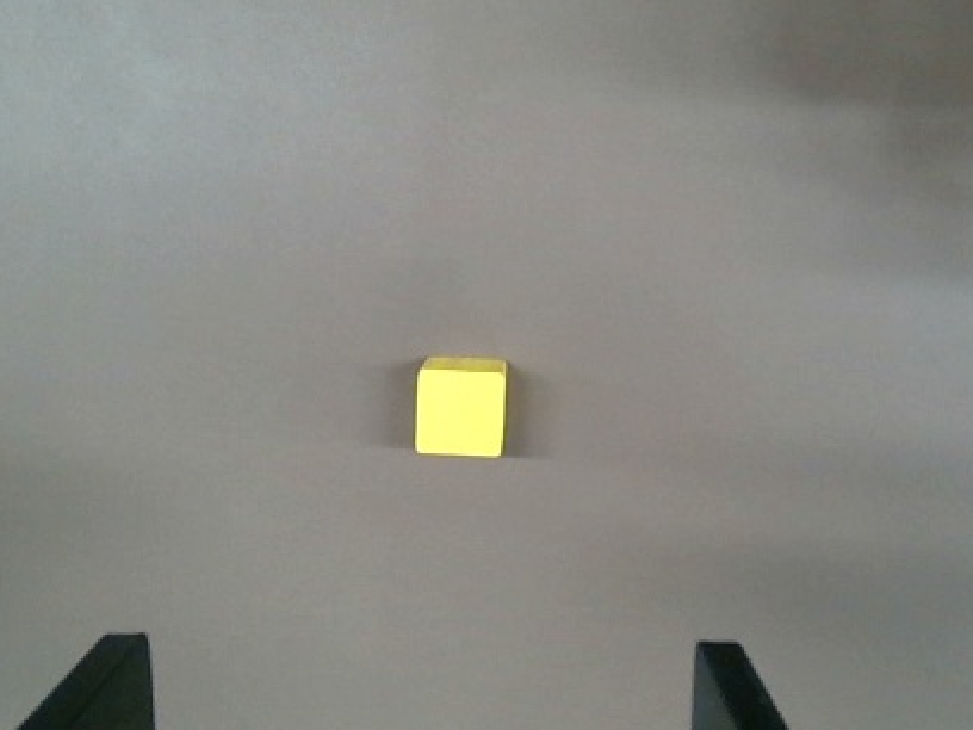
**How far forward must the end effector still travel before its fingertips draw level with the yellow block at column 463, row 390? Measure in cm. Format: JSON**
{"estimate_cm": 35.9}

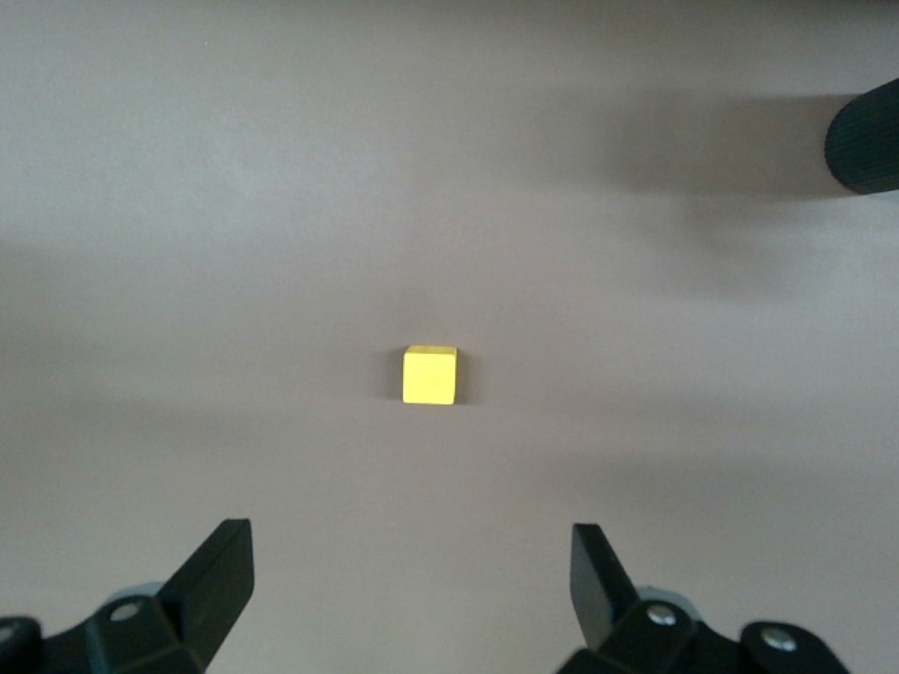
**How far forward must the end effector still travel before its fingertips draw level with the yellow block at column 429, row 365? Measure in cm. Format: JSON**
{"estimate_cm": 35.6}

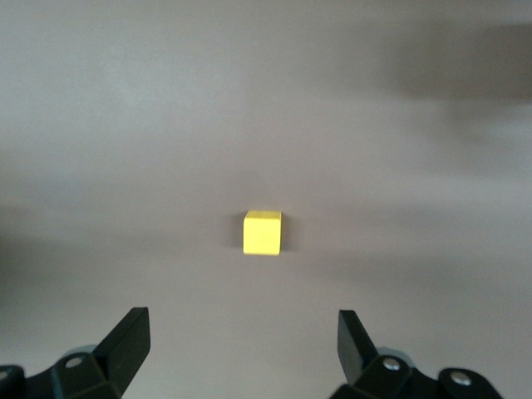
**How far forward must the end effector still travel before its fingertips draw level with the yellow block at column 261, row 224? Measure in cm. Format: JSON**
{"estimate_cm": 26.6}

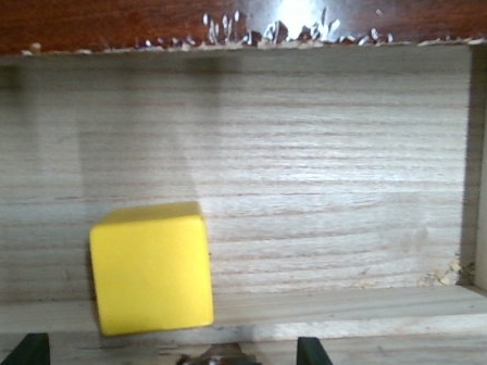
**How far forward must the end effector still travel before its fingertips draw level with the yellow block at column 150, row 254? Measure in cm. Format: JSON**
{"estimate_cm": 2.1}

